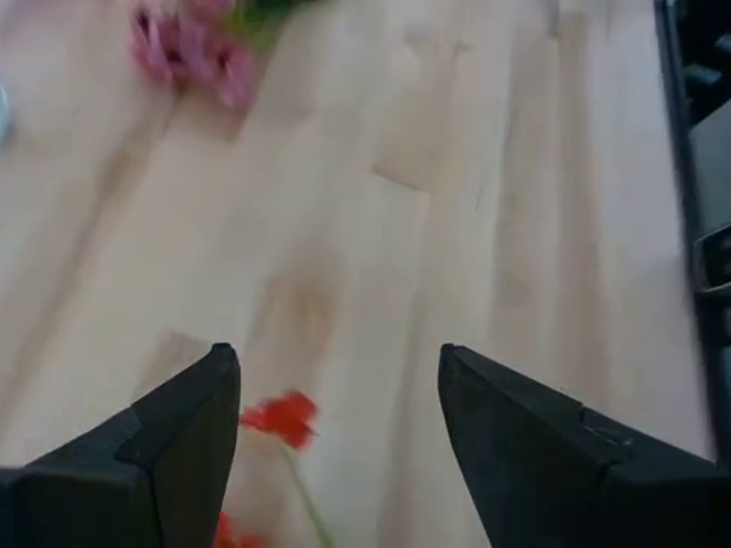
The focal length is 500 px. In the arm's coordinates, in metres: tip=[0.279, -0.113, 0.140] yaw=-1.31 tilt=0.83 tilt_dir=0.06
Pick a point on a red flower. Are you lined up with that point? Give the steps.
Red flower: pixel (280, 417)
Going straight down, the gripper lands at: (254, 449)
Gap right in the image: about 0.013 m
Gap up in the image: about 0.016 m
Image right, in the arm's axes = (cos(yaw), sin(yaw)) = (cos(-1.31), sin(-1.31)) = (0.258, -0.966)
Image up, in the arm's axes = (-sin(yaw), cos(yaw)) = (0.966, 0.258)
Move = gap right * image right + gap up * image up = 0.013 * (0.258, -0.966) + 0.016 * (0.966, 0.258) = (0.019, -0.008) m
Goal = tip + move = (0.279, -0.113) + (0.019, -0.008) = (0.298, -0.121) m
Length of the move = sqrt(0.019^2 + (-0.008)^2) = 0.021 m
Lined up (within 0.02 m)? 0.021 >= 0.02, so no
